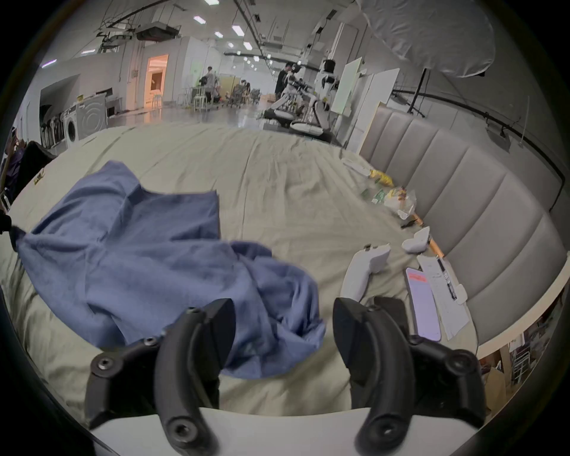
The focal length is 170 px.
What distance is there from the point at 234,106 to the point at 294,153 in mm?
6332

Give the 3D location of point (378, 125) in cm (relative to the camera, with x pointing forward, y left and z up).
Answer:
(72.8, -51.6, 57.0)

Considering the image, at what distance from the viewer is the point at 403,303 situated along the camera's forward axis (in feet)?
0.73

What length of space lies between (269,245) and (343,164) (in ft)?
1.83

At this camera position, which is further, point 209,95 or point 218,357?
point 209,95

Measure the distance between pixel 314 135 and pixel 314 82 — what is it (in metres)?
0.94

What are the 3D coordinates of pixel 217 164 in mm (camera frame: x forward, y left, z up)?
(413, 183, 174)

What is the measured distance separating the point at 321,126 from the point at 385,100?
1159 mm

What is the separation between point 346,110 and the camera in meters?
2.83

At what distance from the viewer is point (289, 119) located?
3.28m

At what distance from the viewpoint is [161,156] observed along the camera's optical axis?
388 mm

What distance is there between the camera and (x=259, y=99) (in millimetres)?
5079

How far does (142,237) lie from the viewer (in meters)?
0.20

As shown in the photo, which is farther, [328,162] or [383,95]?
[383,95]

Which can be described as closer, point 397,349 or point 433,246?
point 397,349

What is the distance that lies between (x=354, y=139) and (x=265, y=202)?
125.09 inches

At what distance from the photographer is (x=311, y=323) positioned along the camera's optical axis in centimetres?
16.2

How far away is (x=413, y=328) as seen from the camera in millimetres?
195

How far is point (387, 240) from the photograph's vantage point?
351 mm

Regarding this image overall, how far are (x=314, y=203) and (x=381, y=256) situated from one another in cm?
19.4

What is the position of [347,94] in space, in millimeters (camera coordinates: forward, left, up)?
(2624, -1294, 2790)

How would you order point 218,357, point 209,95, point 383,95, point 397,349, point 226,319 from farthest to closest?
point 209,95 > point 383,95 > point 226,319 > point 218,357 > point 397,349

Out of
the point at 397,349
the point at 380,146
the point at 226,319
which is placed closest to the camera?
the point at 397,349
